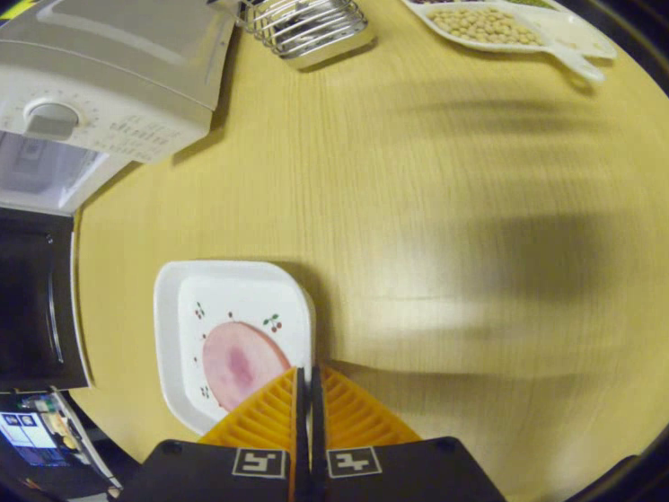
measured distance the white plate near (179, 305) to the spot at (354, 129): 0.181 m.
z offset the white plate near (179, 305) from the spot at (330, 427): 0.104 m.
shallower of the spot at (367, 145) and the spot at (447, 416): The spot at (447, 416).
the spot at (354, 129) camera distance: 0.149 m.
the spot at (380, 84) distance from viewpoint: 0.143 m.
